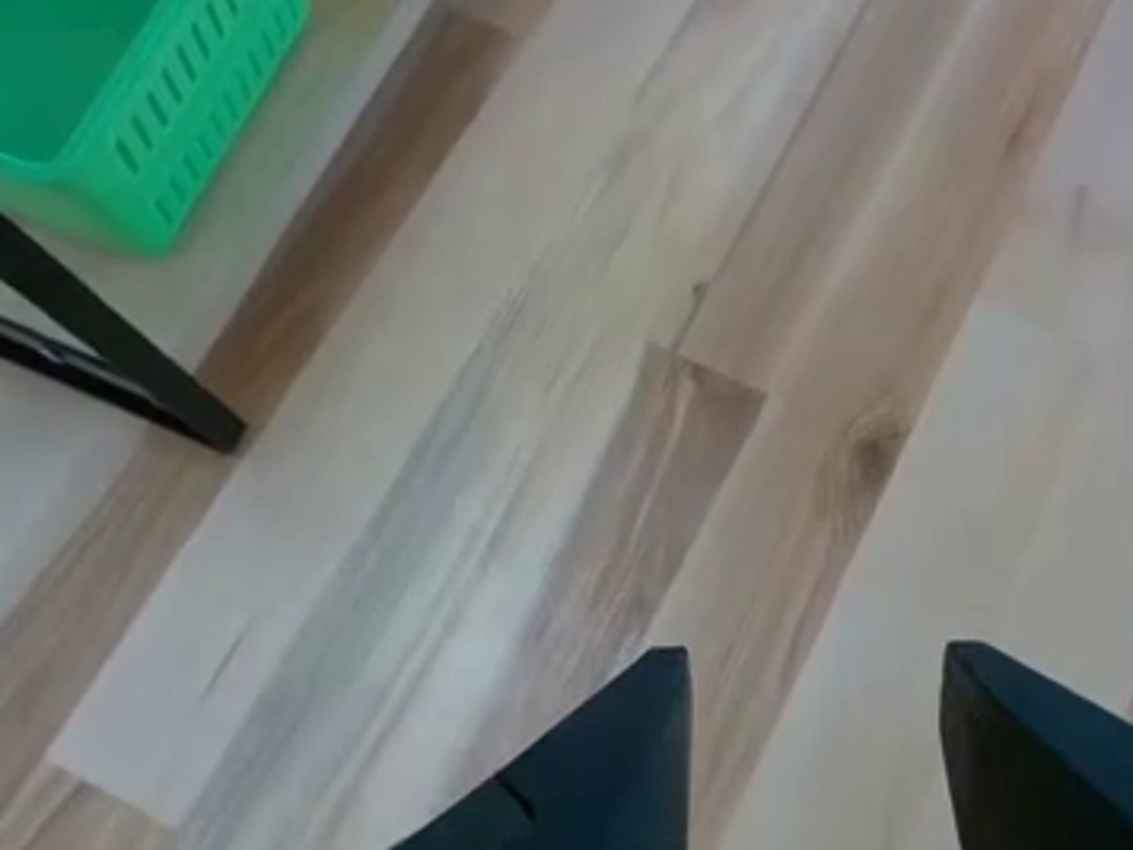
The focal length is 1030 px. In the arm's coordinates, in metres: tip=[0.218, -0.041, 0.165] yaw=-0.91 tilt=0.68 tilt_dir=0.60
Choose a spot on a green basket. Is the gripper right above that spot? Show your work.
Green basket: at (68, 52)
Where the gripper would land: (726, 799)
Gap right in the picture ~ -0.203 m
Gap up in the picture ~ 0.219 m
Picture right, in the arm's axes = (cos(yaw), sin(yaw)) = (cos(-0.91), sin(-0.91)) = (0.614, -0.790)
Picture up, in the arm's axes = (-sin(yaw), cos(yaw)) = (0.790, 0.614)
Move = gap right * picture right + gap up * picture up = -0.203 * (0.614, -0.790) + 0.219 * (0.790, 0.614) = (0.048, 0.295) m
New position = tip + move = (0.218, -0.041) + (0.048, 0.295) = (0.266, 0.254) m
Length of the move = sqrt(0.048**2 + 0.295**2) = 0.299 m
Lined up (within 0.02 m)? 0.299 >= 0.02, so no
